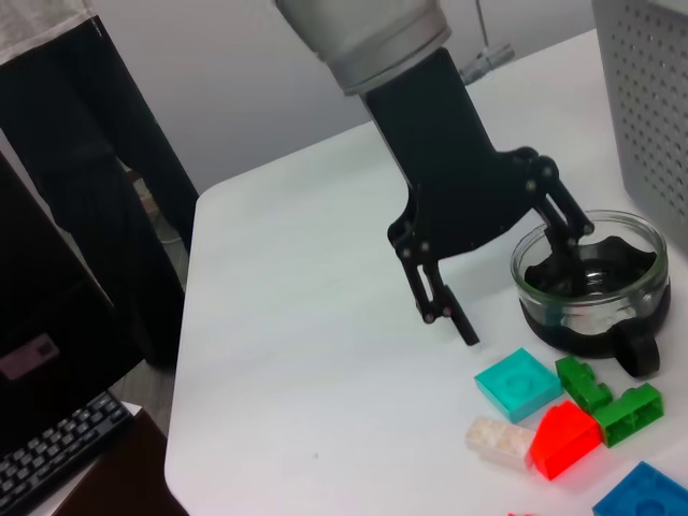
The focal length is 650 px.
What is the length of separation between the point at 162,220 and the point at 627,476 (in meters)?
2.255

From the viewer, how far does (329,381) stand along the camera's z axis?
400 millimetres

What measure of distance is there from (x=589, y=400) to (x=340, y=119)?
533 mm

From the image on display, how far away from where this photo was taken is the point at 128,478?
751mm

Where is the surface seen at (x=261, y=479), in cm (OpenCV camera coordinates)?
(-4.9, 11.9, 35.7)

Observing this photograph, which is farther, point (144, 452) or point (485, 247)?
point (144, 452)

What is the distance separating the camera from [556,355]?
13.94 inches

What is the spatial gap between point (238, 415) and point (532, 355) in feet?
0.593

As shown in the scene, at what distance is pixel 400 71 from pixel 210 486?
24.6cm

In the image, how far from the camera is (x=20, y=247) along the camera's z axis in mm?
556

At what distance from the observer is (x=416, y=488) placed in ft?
1.046

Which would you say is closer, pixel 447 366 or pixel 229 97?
pixel 447 366

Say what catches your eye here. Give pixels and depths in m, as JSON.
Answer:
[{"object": "teacup", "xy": [589, 278], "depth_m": 0.362}]

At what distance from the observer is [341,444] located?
1.171ft

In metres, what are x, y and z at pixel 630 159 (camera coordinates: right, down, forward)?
(0.168, -0.061, 0.395)

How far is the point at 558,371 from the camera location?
0.331 metres

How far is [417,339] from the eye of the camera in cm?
40.2

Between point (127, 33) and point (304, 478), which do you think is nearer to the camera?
point (304, 478)
